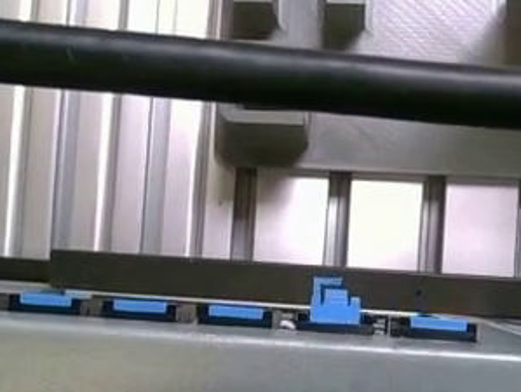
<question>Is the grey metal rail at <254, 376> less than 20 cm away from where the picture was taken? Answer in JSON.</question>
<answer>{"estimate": true}</answer>
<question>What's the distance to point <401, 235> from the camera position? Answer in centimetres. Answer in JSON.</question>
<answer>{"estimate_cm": 28.4}</answer>
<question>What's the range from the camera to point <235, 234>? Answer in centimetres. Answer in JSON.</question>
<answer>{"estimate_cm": 29.1}</answer>
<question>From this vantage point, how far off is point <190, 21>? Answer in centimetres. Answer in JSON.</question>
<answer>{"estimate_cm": 30.4}</answer>
